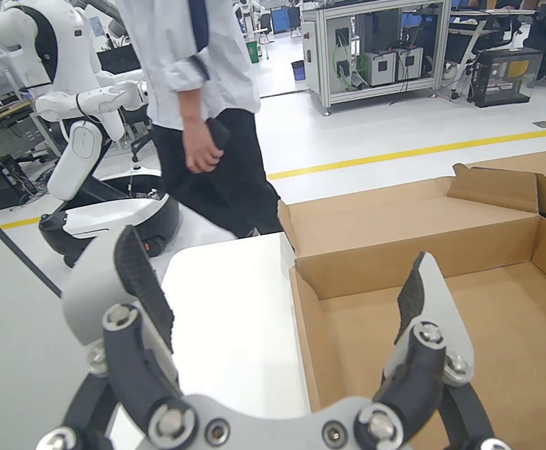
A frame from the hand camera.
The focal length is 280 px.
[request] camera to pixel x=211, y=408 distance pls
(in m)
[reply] 0.06 m
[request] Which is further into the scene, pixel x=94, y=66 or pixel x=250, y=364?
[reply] Pixel x=94, y=66
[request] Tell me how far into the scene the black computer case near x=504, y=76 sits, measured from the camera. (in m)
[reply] 2.48 m
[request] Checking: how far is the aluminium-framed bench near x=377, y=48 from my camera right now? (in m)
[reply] 2.83 m
